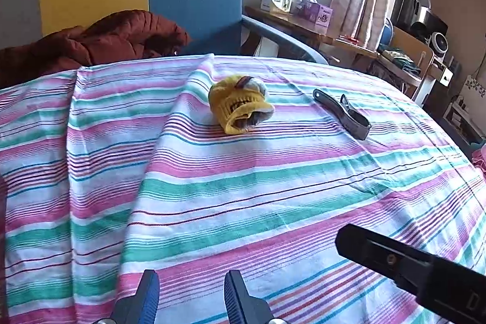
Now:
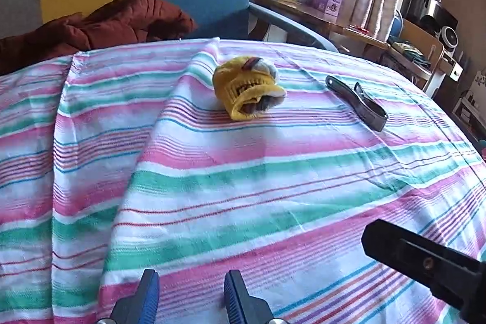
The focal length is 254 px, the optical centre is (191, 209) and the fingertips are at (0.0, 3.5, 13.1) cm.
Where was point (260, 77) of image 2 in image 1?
[251, 95]
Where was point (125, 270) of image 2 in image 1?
[139, 262]
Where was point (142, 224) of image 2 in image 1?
[151, 224]
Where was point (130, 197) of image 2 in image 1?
[140, 201]
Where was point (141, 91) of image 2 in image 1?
[144, 107]
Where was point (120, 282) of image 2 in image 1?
[136, 271]
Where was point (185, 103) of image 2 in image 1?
[184, 119]
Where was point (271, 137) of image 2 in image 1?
[261, 149]
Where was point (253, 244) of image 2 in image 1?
[245, 240]
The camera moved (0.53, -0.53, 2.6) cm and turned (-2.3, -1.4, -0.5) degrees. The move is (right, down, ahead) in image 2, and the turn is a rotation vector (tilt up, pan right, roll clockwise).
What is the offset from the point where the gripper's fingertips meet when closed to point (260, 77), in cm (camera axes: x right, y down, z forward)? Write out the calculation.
Same point in image 1: (251, 95)
Lens distortion: too large to triangulate
Estimated depth ≈ 19.6 cm
Right of the camera ≈ 6.1 cm
Down from the camera ≈ -11.6 cm
From the fingertips = (right, down, depth) − fingertips = (6.1, -11.6, 19.6) − (0.0, 3.5, 13.1) = (6.1, -15.1, 6.5) cm
Between the fingers? no
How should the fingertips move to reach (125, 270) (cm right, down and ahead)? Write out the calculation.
Same point in image 1: (139, 262)
Lens distortion: too large to triangulate
Estimated depth ≈ 11.7 cm
Right of the camera ≈ -3.2 cm
Down from the camera ≈ 2.9 cm
From the fingertips = (right, down, depth) − fingertips = (-3.2, 2.9, 11.7) − (0.0, 3.5, 13.1) = (-3.2, -0.6, -1.4) cm
Between the fingers? maybe
